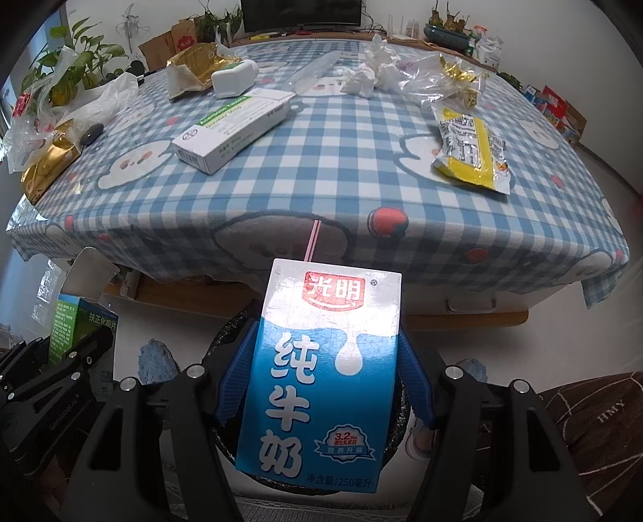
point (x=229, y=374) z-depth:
2.9 inches
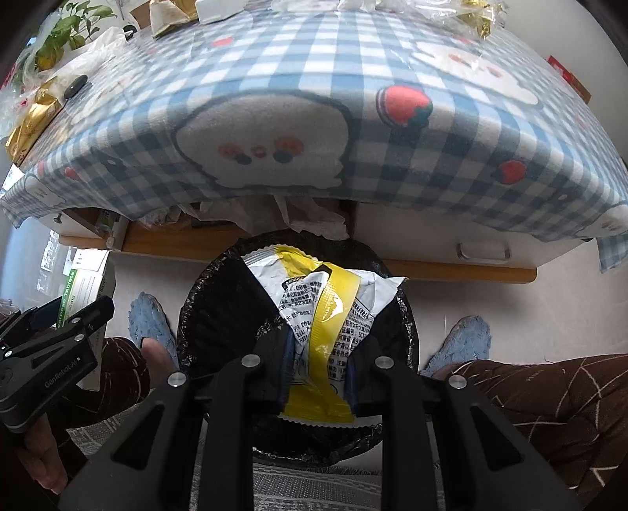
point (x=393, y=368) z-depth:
2.8 inches
